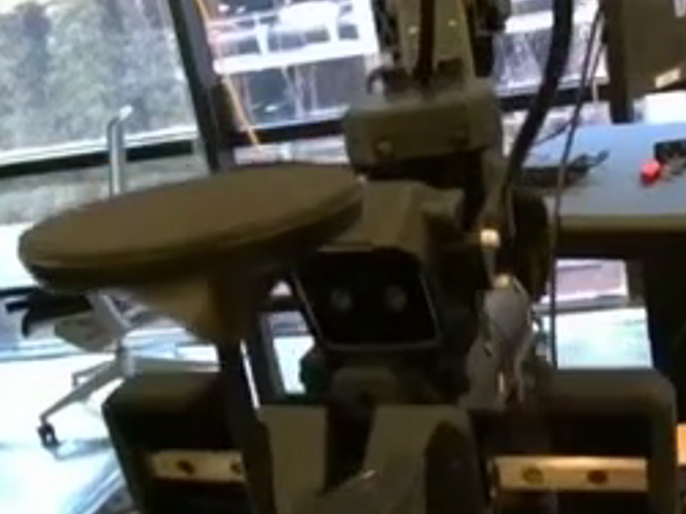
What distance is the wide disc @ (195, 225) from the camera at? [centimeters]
18.5 centimeters

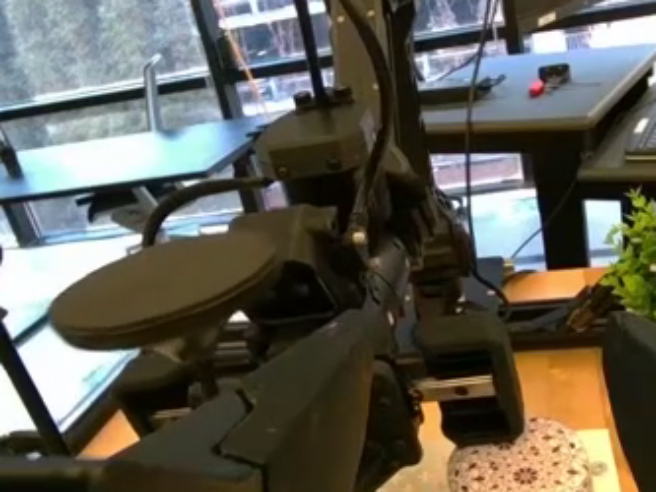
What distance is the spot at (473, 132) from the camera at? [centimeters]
100.4 centimeters

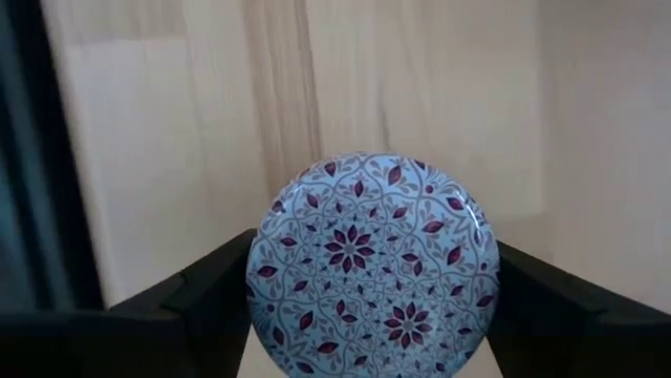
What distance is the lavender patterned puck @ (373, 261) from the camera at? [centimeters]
8.2 centimeters

